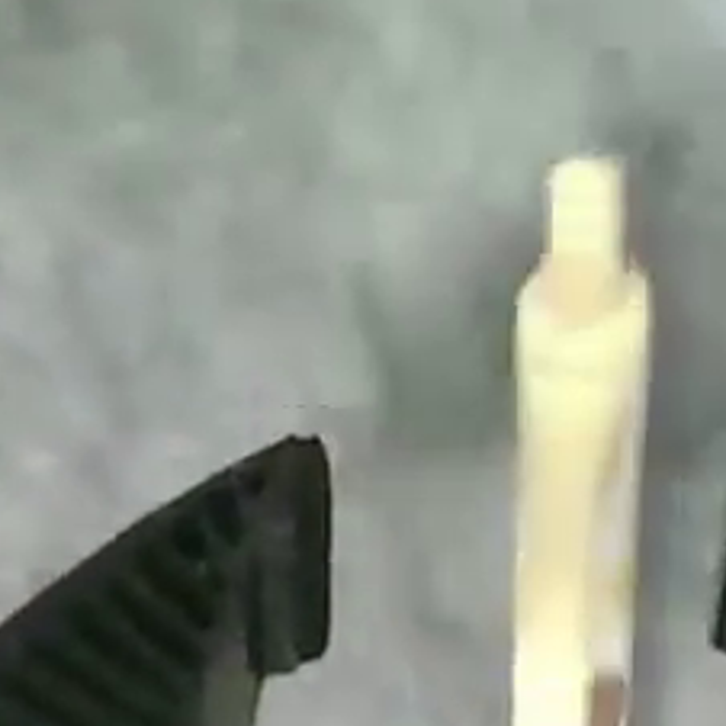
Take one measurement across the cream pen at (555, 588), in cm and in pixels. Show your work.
True size ≈ 1.1 cm
Edge pixels: (511, 588), (633, 590)
Size in the image = √((633 - 511)² + (590 - 588)²) = 122 px
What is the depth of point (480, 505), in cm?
13.3
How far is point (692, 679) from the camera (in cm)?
14.2
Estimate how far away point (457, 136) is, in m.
0.116
